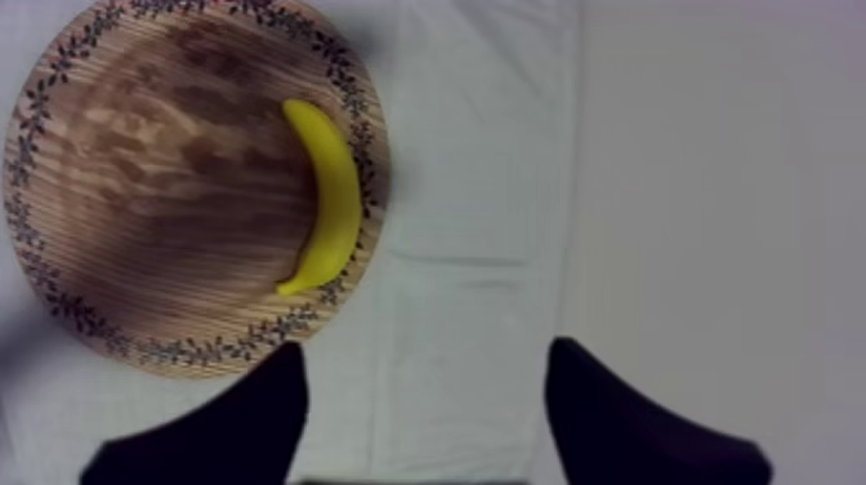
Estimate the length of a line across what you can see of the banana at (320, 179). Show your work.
Actual size ≈ 12.7 cm
Edge pixels: (317, 285), (323, 114)
Size in pixels = √((323 − 317)² + (285 − 114)²) = 171 px
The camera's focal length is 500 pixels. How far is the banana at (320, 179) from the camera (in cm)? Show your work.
Depth = focal length × actual size / size in pixels = 500 × 12.7 / 171 = 37.1 cm
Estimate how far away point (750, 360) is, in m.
0.368
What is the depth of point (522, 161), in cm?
47.1
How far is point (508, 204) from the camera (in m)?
0.470
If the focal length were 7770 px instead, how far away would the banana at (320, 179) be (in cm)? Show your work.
Depth = focal length × actual size / size in pixels = 7770 × 12.7 / 171 = 577.1 cm
